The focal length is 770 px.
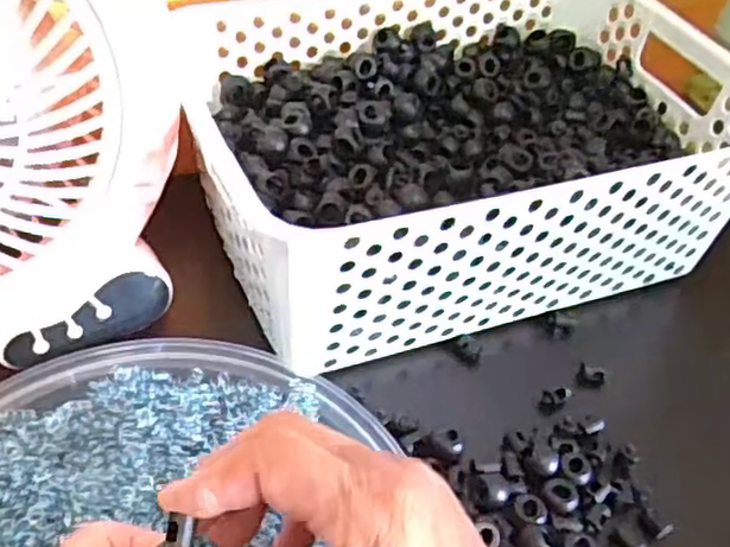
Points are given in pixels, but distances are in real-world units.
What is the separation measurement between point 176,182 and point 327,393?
0.147m

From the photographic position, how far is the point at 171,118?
1.206ft

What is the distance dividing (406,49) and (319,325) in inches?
8.64

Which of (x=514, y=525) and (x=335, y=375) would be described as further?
(x=335, y=375)

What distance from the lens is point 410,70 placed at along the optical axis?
488mm

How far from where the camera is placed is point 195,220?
43.4 centimetres

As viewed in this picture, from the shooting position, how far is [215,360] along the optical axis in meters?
0.387

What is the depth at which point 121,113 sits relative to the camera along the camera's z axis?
35.3 cm

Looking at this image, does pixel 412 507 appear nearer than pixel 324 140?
Yes

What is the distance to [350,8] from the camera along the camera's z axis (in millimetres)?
484

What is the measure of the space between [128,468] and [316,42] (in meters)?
0.283

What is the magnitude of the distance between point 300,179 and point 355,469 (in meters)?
0.207

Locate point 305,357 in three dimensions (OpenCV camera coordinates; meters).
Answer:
(-0.030, 0.042, 0.382)

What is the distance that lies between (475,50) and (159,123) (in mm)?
257

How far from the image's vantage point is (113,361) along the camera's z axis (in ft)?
1.251

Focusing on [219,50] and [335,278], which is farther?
[219,50]

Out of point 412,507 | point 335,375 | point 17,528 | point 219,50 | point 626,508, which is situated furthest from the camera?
point 219,50

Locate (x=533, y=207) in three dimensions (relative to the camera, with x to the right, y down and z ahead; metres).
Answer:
(0.077, -0.030, 0.357)

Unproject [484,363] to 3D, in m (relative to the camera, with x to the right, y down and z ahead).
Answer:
(0.069, 0.052, 0.441)

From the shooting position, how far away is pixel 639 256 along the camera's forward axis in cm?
44.1

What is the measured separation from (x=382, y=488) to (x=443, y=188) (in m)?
0.219

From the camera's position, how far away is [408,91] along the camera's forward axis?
1.583 ft

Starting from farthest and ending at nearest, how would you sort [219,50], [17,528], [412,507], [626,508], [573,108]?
[573,108]
[219,50]
[626,508]
[17,528]
[412,507]
